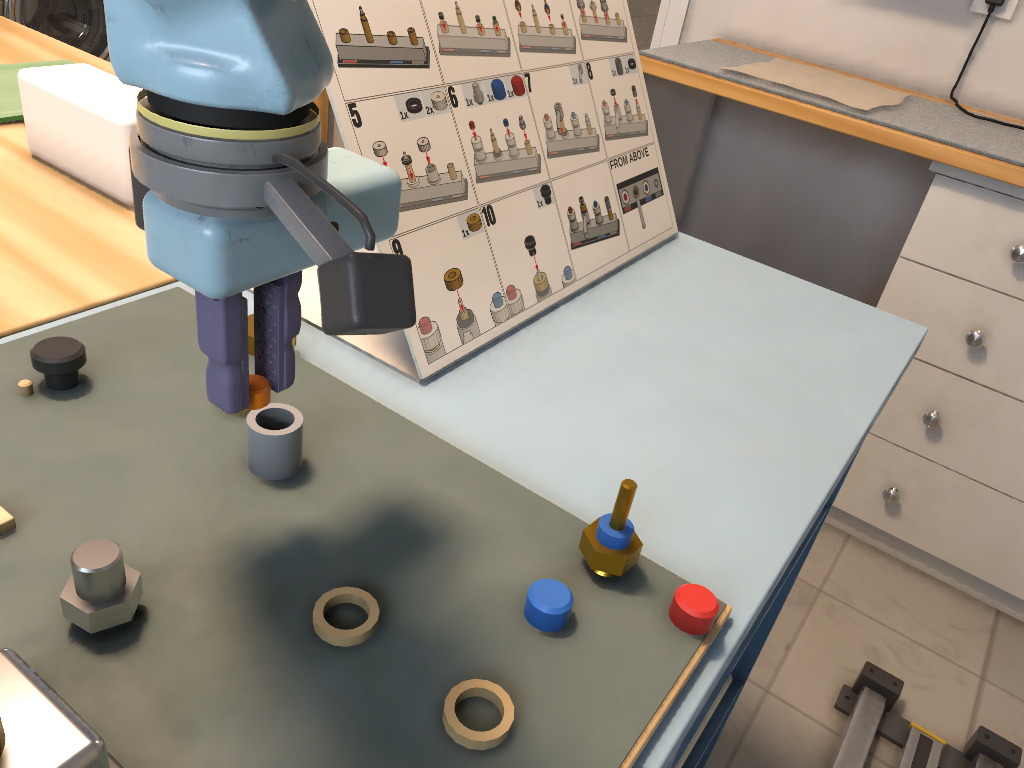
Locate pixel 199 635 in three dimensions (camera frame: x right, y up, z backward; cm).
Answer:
(-13.4, -10.8, -35.4)

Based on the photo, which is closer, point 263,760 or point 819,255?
point 263,760

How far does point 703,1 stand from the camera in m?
2.067

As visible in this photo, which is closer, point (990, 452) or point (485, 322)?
point (485, 322)

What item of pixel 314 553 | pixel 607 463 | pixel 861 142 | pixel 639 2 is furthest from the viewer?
pixel 639 2

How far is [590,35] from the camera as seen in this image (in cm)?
74.9

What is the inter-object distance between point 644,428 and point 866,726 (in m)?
1.147

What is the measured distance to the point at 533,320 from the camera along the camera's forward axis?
66.2 centimetres

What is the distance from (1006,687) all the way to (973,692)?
0.264ft

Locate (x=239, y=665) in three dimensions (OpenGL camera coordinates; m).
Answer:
(-0.114, -0.117, -0.345)

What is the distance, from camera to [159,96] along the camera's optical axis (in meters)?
0.277

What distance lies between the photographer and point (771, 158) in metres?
2.115

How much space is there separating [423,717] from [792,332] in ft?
1.664

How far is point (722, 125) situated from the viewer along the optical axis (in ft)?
7.070

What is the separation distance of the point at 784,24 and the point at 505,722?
2034mm

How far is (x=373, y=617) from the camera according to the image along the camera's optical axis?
0.369m

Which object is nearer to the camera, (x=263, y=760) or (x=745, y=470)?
(x=263, y=760)

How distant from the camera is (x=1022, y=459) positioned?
1604 millimetres

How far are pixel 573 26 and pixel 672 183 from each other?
147.8cm

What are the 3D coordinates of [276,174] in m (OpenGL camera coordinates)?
(-0.082, 0.073, -0.287)

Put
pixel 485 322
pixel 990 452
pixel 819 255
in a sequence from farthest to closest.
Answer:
1. pixel 819 255
2. pixel 990 452
3. pixel 485 322

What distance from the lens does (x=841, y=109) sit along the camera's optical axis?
5.015 ft

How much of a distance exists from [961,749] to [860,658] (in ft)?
0.710
